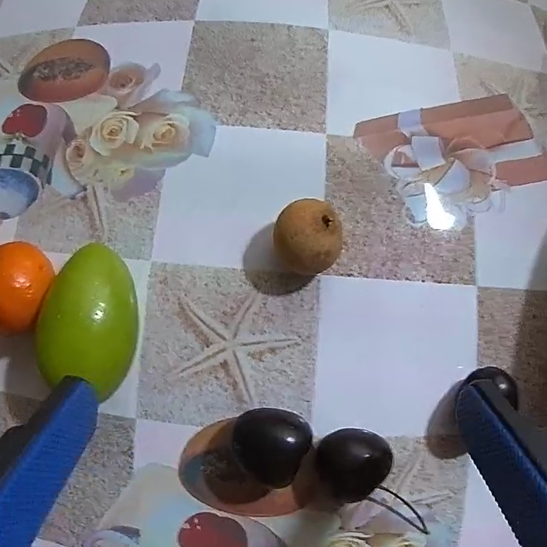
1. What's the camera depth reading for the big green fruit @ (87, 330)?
Looking through the camera, the big green fruit @ (87, 330) is about 0.125 meters away.
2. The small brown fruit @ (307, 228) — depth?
The camera's distance to the small brown fruit @ (307, 228) comes out to 0.145 meters.
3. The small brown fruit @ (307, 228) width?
The small brown fruit @ (307, 228) is approximately 0.024 meters in width.
